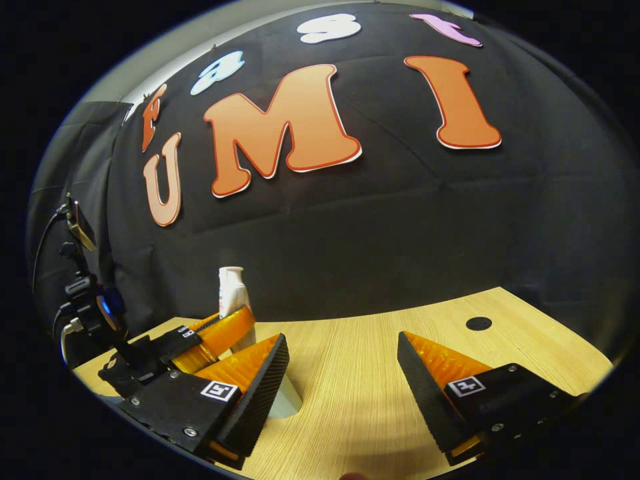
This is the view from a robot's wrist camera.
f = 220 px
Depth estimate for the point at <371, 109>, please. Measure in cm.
I'd say 35.0 cm.
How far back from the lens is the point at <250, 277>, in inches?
It's about 20.7 in away.
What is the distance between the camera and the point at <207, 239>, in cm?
Roughly 53.2 cm.
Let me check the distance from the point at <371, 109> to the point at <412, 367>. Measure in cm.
It comes to 46.9 cm.
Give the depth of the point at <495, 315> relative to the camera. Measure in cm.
About 28.7 cm from the camera.
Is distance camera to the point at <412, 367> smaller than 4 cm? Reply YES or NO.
NO
